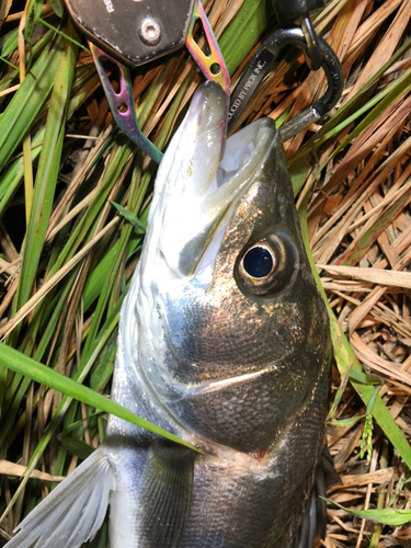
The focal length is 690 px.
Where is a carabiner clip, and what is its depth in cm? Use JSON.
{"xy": [264, 67], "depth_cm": 25.8}
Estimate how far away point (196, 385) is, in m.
0.241
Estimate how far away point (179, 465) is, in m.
0.247
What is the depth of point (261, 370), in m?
0.244
